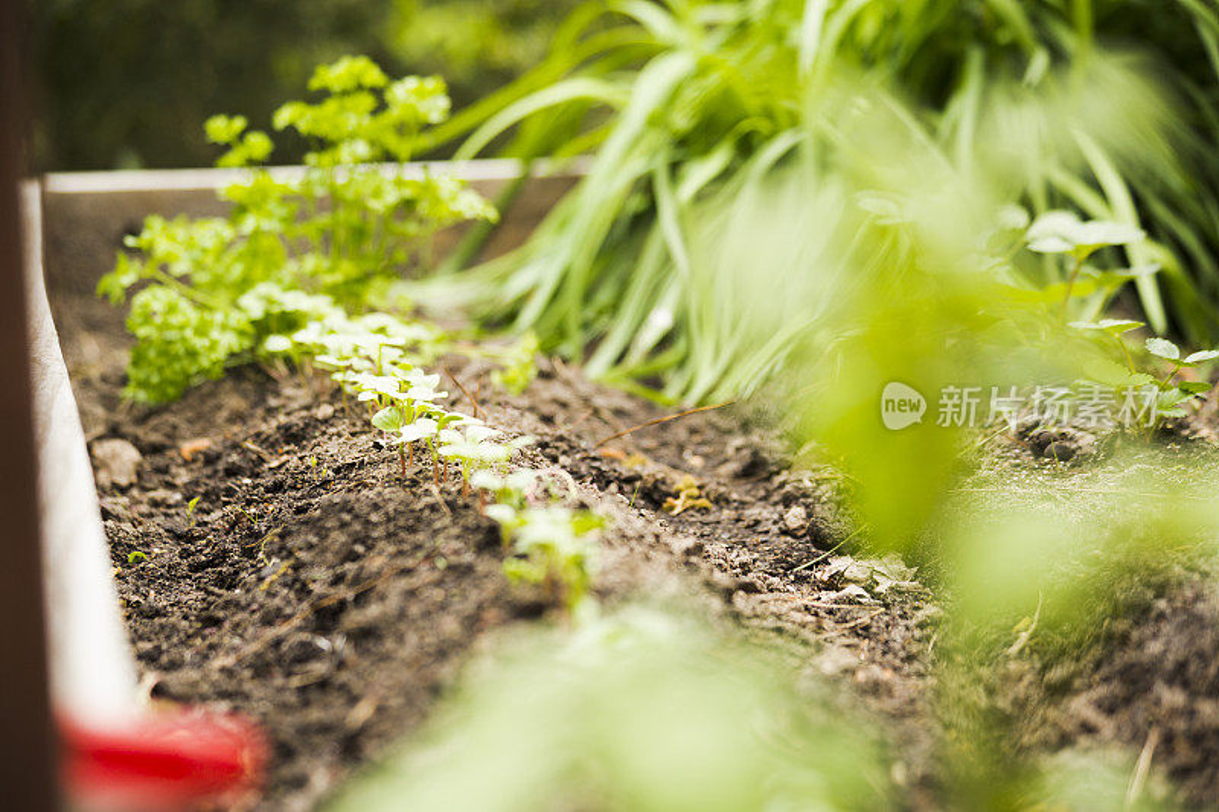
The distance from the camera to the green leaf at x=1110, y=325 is 741 mm.
